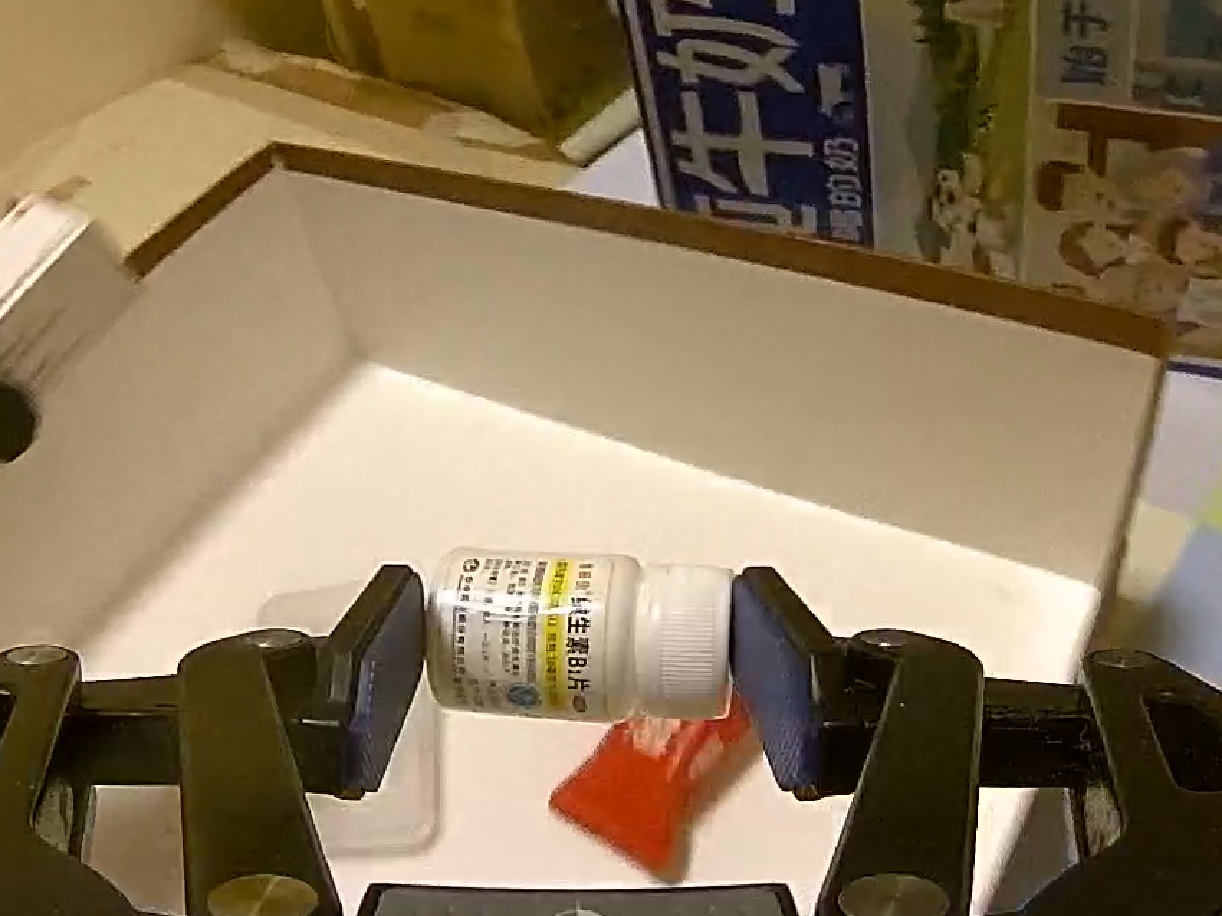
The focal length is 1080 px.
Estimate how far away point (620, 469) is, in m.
0.405
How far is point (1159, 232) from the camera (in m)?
0.347
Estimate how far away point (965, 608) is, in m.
0.326
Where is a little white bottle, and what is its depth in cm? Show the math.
Pixel: (526, 633)
Endpoints: (576, 719), (581, 554)
Apparent size = √((581 − 576)² + (719 − 554)²) = 165 px
Physical size ≈ 2.2 cm
Distance = focal length × physical size ÷ apparent size = 1080 × 2.2 ÷ 165 = 14.4 cm
